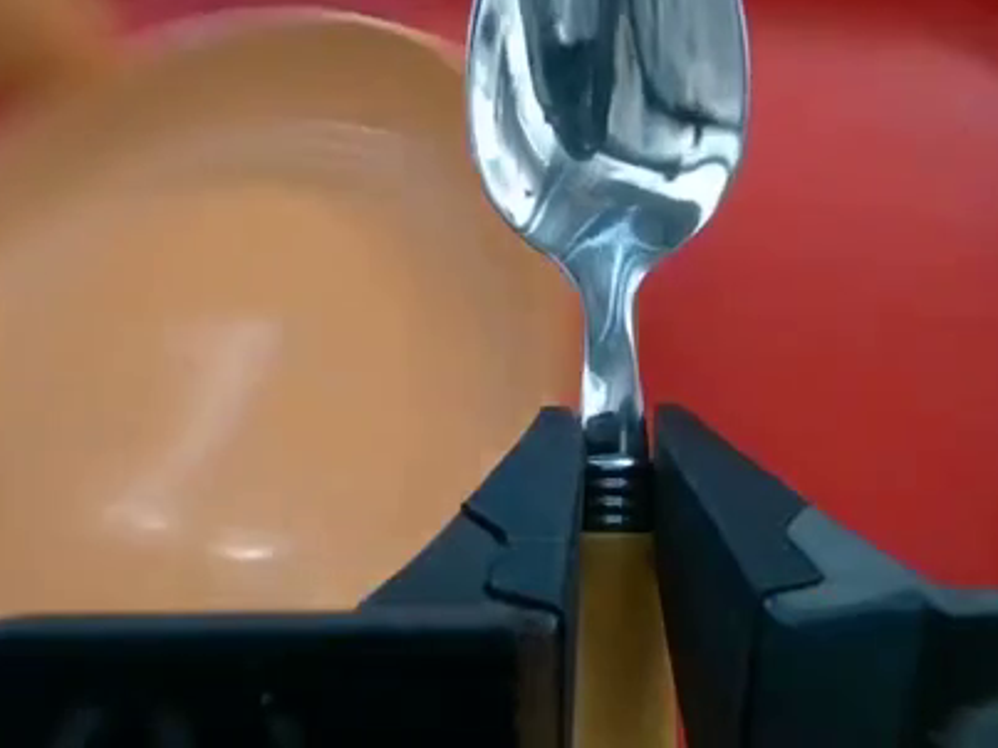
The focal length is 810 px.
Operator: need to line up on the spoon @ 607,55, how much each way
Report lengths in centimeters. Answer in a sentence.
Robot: The move is 0.1 centimetres to the left and 4.9 centimetres up.
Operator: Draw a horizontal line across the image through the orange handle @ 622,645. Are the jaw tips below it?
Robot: No.
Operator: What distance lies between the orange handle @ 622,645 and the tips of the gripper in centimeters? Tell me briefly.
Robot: Looks like 2.8 centimetres.
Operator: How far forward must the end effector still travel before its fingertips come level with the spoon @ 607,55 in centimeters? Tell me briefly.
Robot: 1.5 centimetres ahead.
